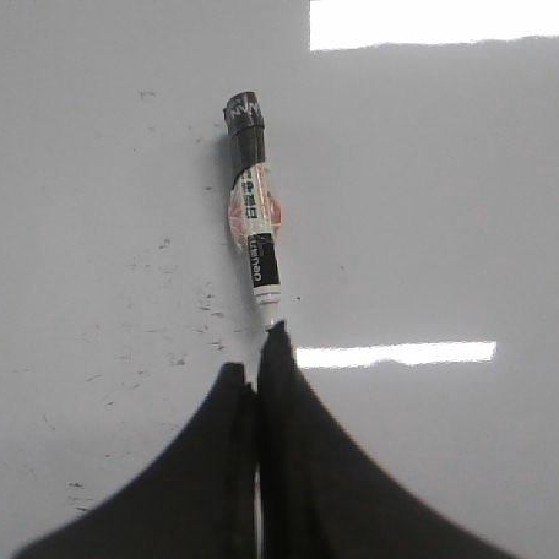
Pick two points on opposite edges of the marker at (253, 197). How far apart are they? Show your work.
Actual span ≈ 11.8 cm
Opposite edges: (249, 92), (258, 307)
Span in the image = √((258 − 249)² + (307 − 92)²) = 215 px
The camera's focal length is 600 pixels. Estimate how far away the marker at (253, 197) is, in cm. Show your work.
Distance from the camera = focal length × actual span ÷ span in the image = 600 × 11.8 ÷ 215 = 32.9 cm
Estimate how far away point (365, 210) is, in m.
0.349
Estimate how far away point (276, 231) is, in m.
0.339
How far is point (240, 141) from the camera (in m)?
0.327
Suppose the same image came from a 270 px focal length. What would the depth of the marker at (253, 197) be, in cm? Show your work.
Distance from the camera = focal length × actual span ÷ span in the image = 270 × 11.8 ÷ 215 = 14.8 cm
